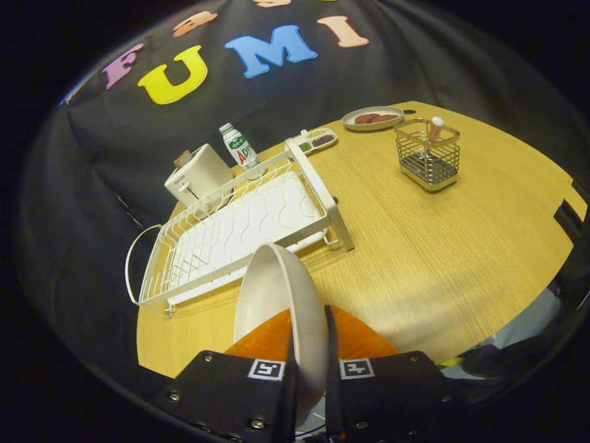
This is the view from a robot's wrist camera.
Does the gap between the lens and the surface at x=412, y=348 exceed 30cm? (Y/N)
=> N
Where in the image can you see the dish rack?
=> x=237, y=234
